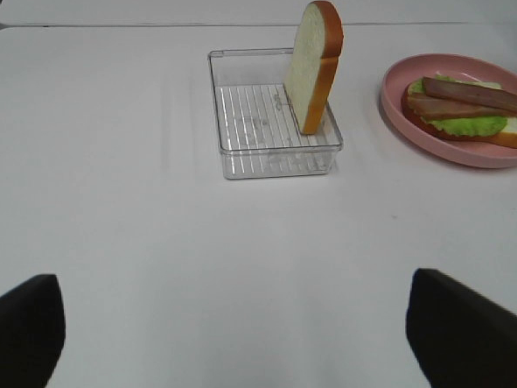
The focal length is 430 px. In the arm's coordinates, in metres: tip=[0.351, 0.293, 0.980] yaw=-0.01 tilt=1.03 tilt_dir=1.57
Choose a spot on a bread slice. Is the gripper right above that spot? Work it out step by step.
Bread slice: pixel (317, 47)
Going straight down, the gripper lands: below the picture
Gap right in the picture: about 0.091 m
Gap up in the picture: about 0.357 m
Picture right, in the arm's axes = (cos(yaw), sin(yaw)) = (cos(-0.01), sin(-0.01)) = (1.000, -0.010)
Picture up, in the arm's axes = (-sin(yaw), cos(yaw)) = (0.010, 1.000)
Move = gap right * picture right + gap up * picture up = 0.091 * (1.000, -0.010) + 0.357 * (0.010, 1.000) = (0.095, 0.356) m
Goal = tip + move = (0.351, 0.293) + (0.095, 0.356) = (0.446, 0.649) m
Length of the move = sqrt(0.095^2 + 0.356^2) = 0.368 m
Lined up (within 0.02 m)? 0.368 >= 0.02, so no
